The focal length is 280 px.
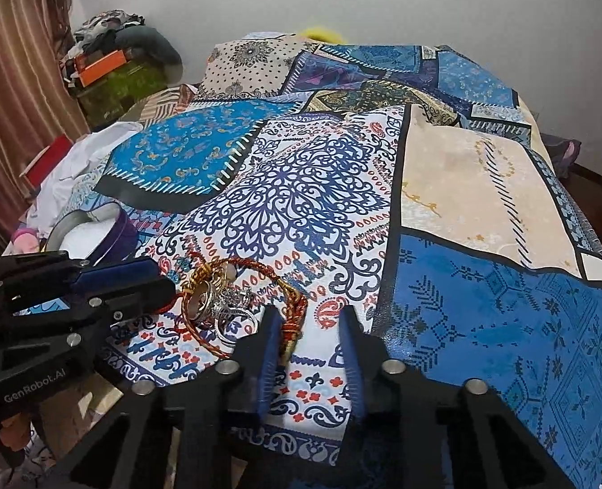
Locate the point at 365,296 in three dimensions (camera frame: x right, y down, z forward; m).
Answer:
(0.031, 0.025, 0.129)

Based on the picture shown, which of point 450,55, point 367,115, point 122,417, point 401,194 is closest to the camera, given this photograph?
point 122,417

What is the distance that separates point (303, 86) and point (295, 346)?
58.1 cm

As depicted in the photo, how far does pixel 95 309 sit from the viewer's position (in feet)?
0.315

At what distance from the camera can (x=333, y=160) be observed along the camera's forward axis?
0.191 meters

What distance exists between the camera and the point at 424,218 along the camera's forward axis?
16.3 centimetres

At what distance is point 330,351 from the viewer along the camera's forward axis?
4.42 inches

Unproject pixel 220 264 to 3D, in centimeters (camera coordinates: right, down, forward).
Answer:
(-4.6, 1.1, 15.1)

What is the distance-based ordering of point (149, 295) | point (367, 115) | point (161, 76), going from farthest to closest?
point (161, 76)
point (367, 115)
point (149, 295)

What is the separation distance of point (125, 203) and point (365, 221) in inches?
10.24

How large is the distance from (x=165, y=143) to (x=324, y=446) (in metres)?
0.371

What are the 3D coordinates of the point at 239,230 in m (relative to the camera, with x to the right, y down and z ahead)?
(-0.036, -0.008, 0.161)

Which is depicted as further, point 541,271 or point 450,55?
point 450,55

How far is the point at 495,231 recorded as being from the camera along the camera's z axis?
0.538ft

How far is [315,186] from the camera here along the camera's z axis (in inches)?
6.98

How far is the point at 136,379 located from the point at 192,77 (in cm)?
187.6

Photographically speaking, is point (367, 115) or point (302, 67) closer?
point (367, 115)

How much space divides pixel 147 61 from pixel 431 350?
1.890 meters

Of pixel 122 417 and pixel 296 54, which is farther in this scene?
pixel 296 54

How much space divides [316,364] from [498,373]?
0.266ft

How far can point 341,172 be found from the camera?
0.187 metres

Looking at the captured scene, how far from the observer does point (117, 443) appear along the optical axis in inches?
1.76

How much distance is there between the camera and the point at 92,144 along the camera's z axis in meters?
0.706
